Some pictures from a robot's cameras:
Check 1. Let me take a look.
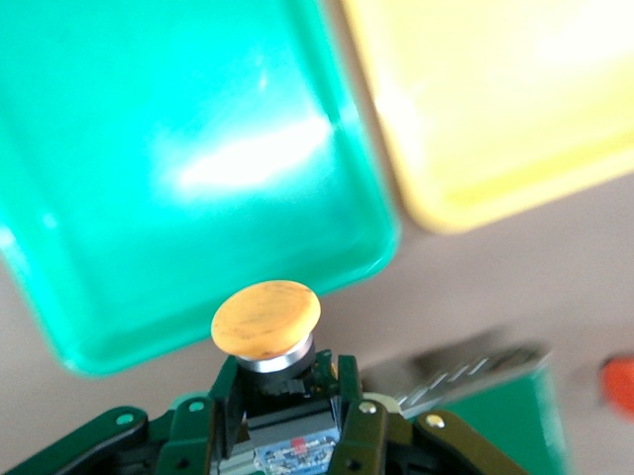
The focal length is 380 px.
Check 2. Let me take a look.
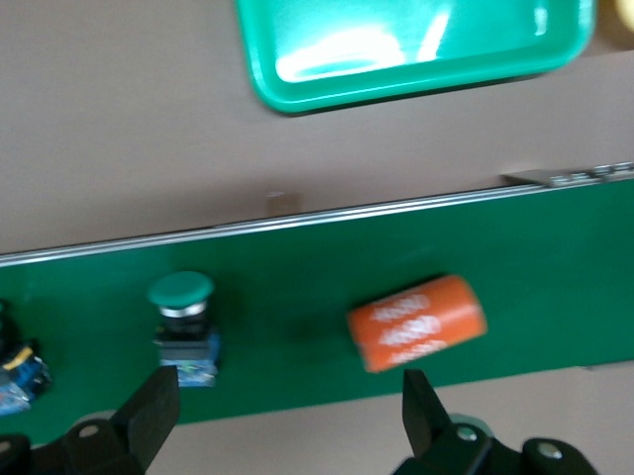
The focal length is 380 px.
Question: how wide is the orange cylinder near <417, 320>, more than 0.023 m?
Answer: Yes.

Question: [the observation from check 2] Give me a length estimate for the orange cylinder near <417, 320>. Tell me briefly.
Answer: 0.089 m end to end.

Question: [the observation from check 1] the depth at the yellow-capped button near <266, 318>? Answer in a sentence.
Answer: Its depth is about 0.137 m.

